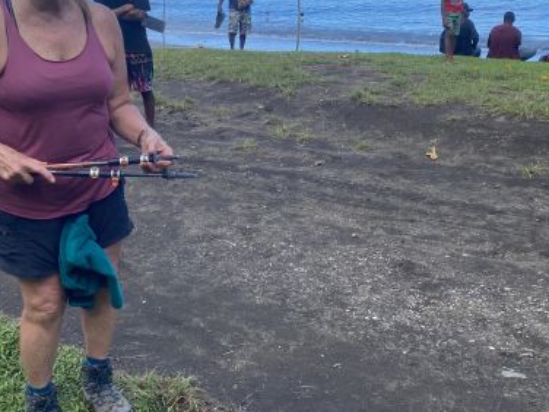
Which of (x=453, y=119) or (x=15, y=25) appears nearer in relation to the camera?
(x=15, y=25)

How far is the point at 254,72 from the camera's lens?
1070cm

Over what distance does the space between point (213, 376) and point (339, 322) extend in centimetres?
82

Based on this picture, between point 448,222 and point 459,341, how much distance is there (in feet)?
5.56

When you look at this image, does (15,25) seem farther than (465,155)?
No

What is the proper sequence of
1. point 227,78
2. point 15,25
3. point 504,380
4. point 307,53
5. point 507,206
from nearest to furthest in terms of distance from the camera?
1. point 15,25
2. point 504,380
3. point 507,206
4. point 227,78
5. point 307,53

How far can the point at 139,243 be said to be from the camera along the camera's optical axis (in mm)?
5373

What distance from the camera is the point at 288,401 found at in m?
3.53

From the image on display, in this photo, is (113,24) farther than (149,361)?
No

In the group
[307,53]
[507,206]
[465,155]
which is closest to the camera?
[507,206]

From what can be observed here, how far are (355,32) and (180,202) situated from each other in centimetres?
2594

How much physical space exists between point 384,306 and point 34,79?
7.96 ft

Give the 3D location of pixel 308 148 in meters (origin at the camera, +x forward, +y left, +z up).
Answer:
(7.54, -0.32, 0.55)

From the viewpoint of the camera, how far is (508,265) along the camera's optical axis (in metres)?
4.90

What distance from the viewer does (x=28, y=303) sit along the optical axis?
118 inches

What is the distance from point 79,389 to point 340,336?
1.34 metres

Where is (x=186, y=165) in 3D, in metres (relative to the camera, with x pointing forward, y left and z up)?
(7.10, 0.80, 0.36)

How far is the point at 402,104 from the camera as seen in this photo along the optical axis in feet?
28.4

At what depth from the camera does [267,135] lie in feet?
26.4

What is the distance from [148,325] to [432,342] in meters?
1.47

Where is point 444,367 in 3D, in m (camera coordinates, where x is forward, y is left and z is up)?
(3.79, -0.79, -0.75)

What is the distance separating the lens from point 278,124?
8379mm

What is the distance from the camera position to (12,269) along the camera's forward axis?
2.93 meters
